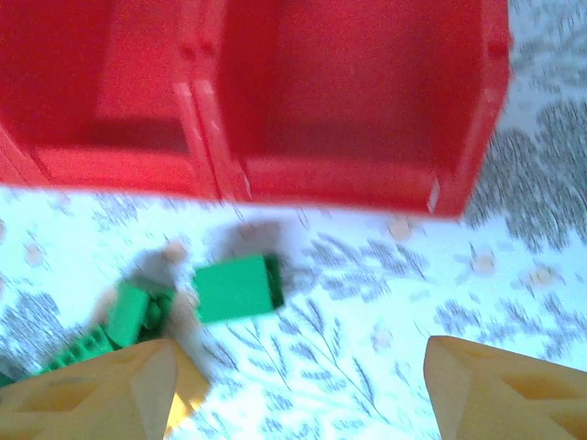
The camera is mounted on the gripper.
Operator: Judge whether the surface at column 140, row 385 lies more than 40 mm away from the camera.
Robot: yes
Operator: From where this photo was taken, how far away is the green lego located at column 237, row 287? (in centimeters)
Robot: 18.3 cm.
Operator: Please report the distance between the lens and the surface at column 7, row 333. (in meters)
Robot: The surface at column 7, row 333 sits about 0.238 m away.
